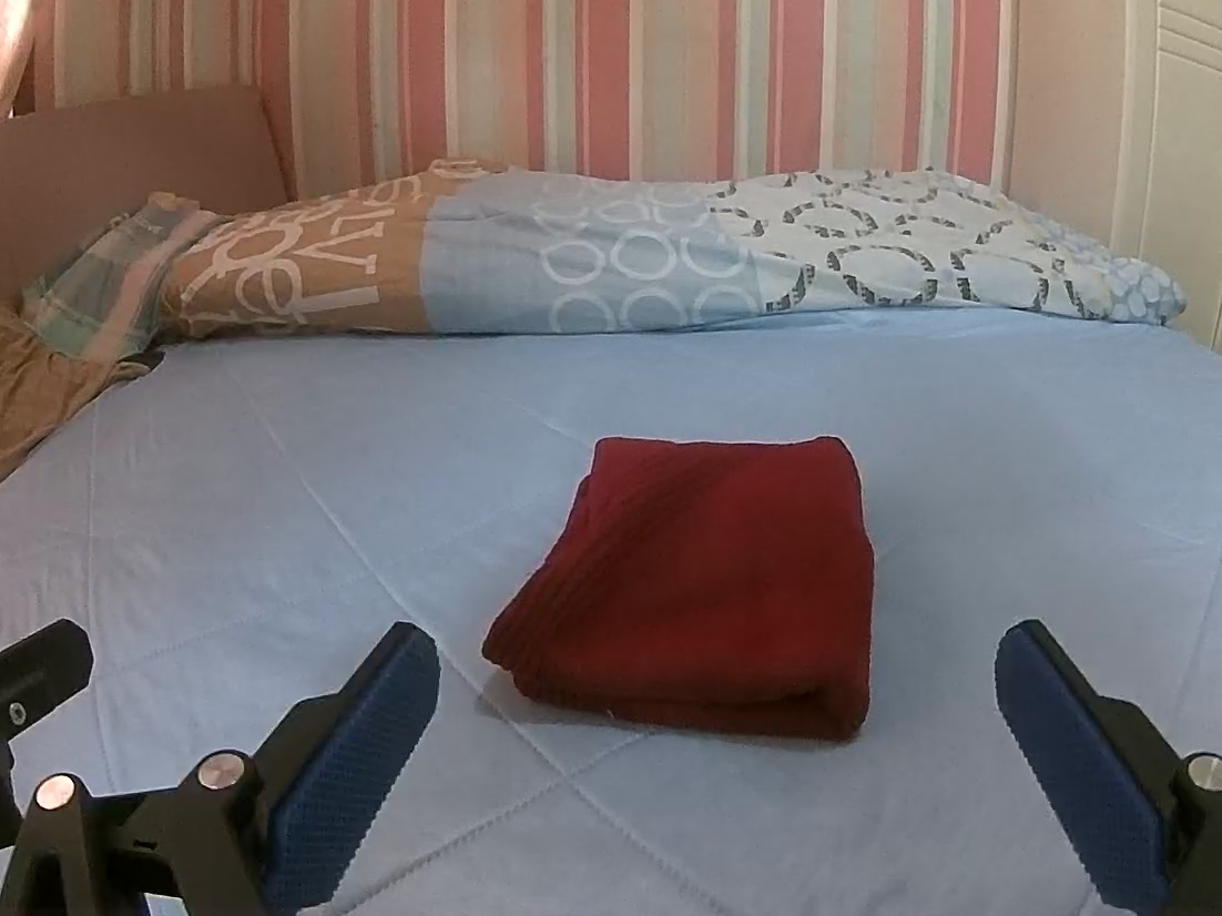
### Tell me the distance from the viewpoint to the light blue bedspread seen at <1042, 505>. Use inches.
about 21.7 inches

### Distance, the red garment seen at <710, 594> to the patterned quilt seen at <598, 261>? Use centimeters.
about 67.2 centimeters

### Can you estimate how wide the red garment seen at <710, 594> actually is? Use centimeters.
about 19.3 centimeters

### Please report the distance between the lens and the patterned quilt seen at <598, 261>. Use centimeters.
about 94.0 centimeters

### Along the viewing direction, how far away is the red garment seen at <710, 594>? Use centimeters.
about 38.2 centimeters

